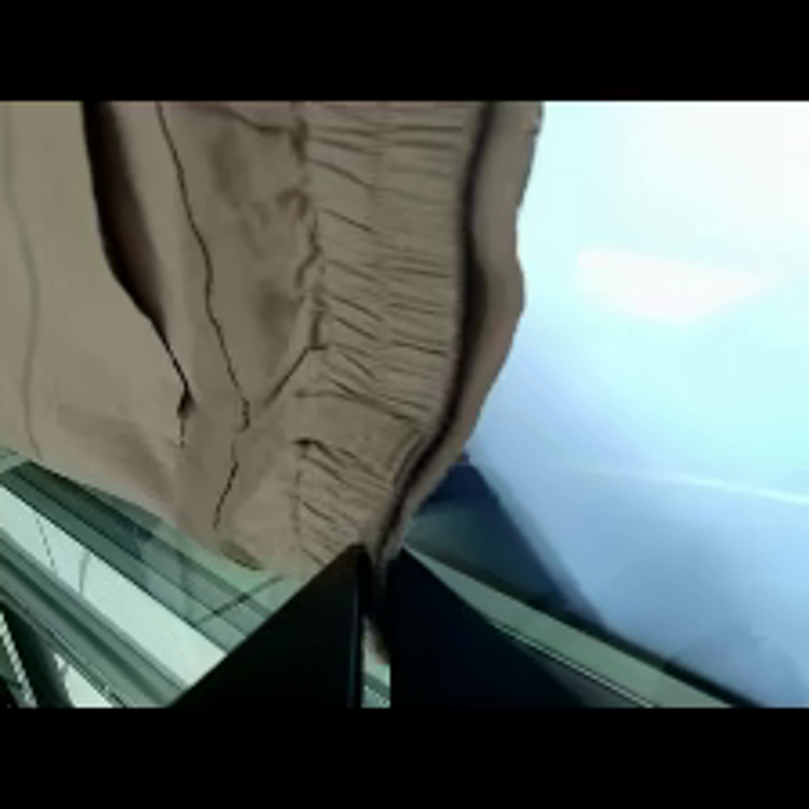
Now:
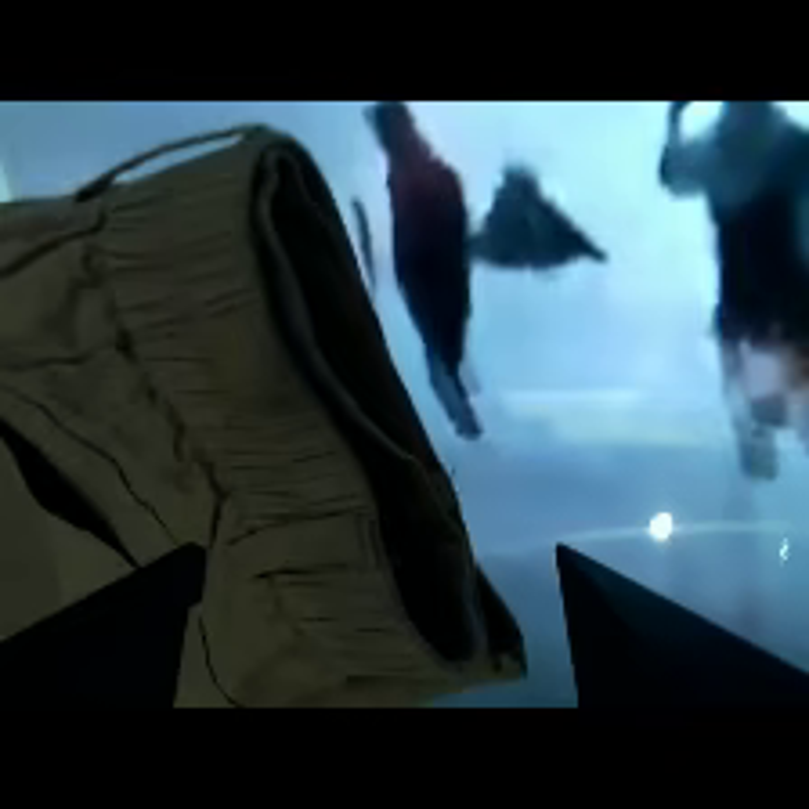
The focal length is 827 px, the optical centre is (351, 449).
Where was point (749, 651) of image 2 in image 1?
on the gripper
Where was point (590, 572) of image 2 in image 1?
on the gripper
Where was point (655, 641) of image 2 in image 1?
on the gripper
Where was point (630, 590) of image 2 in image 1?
on the gripper
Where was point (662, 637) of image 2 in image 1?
on the gripper
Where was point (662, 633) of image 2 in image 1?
on the gripper
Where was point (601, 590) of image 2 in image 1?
on the gripper
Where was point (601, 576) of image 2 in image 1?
on the gripper
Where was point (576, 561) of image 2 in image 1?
on the gripper
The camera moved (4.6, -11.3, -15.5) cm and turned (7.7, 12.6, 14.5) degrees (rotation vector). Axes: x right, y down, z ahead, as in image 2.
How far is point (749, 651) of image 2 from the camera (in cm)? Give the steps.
Same point in image 1: it moves with the camera, so can't triangulate
Depth ≈ 10.5 cm
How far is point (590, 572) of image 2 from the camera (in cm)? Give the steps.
Same point in image 1: it moves with the camera, so can't triangulate
Depth ≈ 13.9 cm
